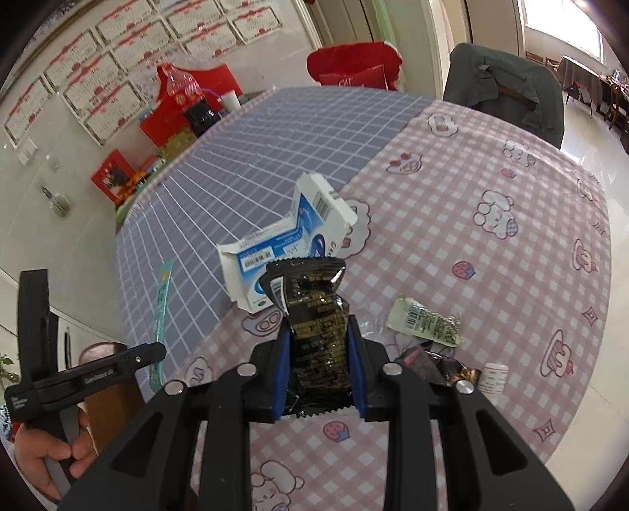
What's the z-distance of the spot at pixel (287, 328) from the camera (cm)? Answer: 11.2 cm
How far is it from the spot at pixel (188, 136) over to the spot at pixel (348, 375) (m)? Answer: 0.910 m
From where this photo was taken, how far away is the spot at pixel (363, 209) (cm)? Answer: 31.7 cm
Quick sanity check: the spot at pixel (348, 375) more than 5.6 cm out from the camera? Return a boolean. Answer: true
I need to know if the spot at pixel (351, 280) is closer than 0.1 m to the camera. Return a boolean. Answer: false
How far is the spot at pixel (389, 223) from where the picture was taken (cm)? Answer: 29.4 cm
